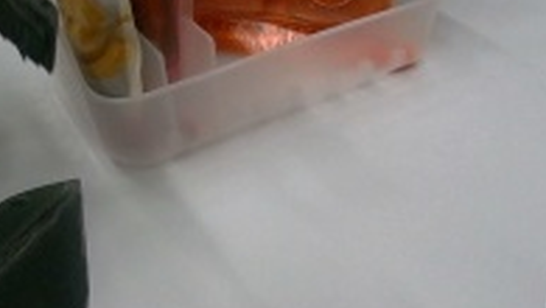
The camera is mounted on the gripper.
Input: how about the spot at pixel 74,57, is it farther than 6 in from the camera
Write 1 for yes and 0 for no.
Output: 1
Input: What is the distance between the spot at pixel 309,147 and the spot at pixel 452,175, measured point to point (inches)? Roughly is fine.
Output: Just about 3 in.
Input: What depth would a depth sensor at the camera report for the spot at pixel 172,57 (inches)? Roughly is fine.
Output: The camera is 12 in from the spot at pixel 172,57.
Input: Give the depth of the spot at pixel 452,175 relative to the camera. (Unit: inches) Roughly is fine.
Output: That's 12 in.
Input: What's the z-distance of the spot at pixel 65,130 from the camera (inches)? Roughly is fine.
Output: I'd estimate 14 in.
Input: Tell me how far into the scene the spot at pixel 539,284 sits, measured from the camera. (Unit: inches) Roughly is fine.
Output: Looks like 10 in.
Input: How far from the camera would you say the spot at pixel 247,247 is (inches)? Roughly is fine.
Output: 11 in from the camera.
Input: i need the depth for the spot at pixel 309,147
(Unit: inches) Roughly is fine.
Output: The spot at pixel 309,147 sits about 13 in away.
